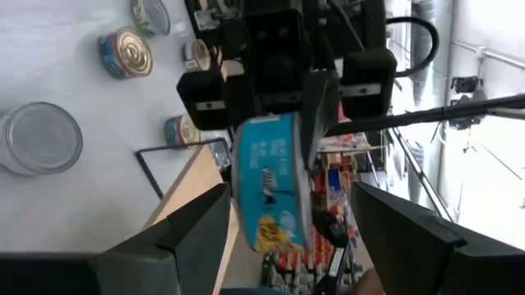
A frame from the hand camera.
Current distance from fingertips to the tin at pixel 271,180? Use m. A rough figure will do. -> 0.02 m.
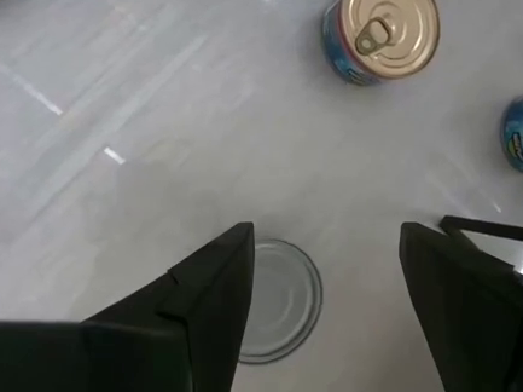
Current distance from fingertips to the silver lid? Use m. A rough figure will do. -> 0.18 m.
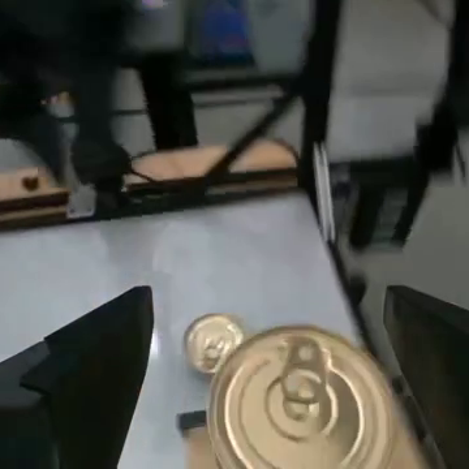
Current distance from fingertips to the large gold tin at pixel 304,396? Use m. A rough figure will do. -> 0.10 m.
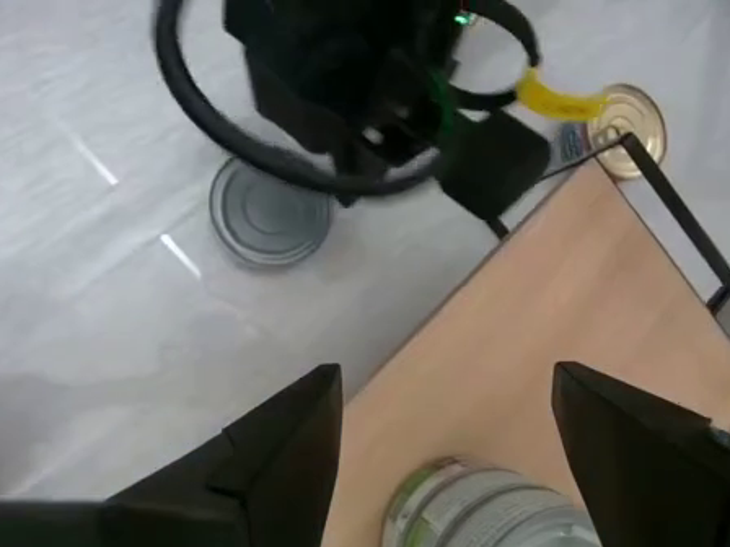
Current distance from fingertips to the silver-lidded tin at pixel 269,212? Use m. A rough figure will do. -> 0.29 m.
